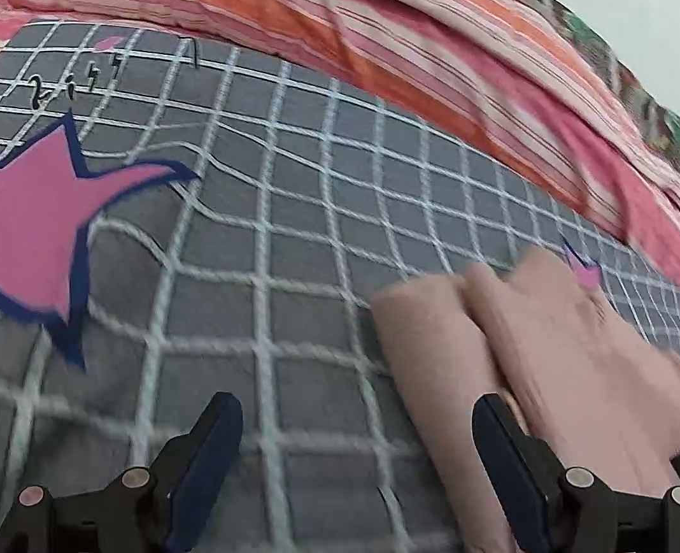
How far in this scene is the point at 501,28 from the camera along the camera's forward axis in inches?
13.18

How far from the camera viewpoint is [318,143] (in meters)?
0.279

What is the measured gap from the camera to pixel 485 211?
12.47 inches

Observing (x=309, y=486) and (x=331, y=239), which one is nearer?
(x=309, y=486)

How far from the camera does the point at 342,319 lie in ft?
0.578

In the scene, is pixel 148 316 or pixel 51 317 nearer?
pixel 51 317

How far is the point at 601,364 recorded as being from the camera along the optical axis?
219 millimetres

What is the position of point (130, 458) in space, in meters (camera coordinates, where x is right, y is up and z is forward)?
(-0.063, -0.053, 0.095)

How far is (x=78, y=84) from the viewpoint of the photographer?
21.4cm

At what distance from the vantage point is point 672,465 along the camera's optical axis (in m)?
0.163

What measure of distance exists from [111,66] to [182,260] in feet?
0.646

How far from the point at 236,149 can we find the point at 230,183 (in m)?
0.038

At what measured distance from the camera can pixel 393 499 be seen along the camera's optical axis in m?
0.120

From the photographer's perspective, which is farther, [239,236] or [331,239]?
[331,239]

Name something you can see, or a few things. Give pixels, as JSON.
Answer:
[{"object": "large star", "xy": [7, 237]}]

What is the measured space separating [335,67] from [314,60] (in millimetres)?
22

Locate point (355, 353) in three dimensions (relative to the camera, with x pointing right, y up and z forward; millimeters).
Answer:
(7, -32, 164)
